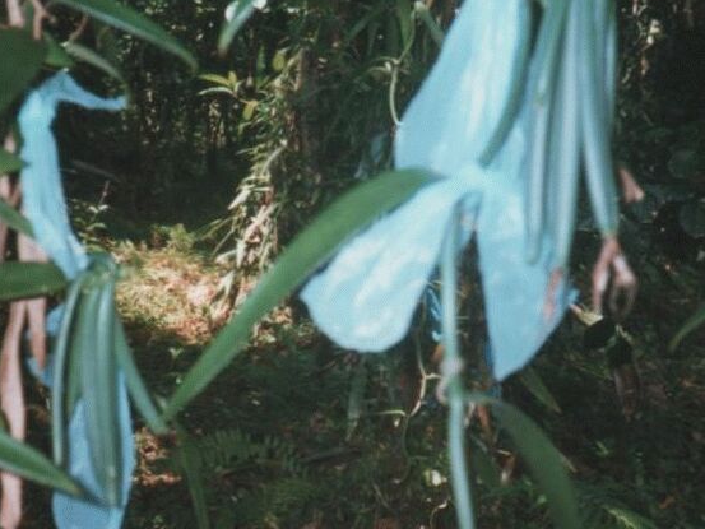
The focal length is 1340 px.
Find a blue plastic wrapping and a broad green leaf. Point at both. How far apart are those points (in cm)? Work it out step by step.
Blue plastic wrapping: pixel (465, 190), depth: about 75.5 cm
Broad green leaf: pixel (300, 270), depth: about 72.1 cm
Difference in the image plane: about 10.3 cm
Depth difference = 75.5 - 72.1 = 3.4 cm
Straight-line distance = sqrt(difference in the image plane^2 + depth difference^2) = sqrt(10.3^2 + 3.4^2) = 10.8 cm
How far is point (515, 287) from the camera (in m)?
0.775
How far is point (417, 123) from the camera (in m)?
0.802
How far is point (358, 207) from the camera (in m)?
0.730
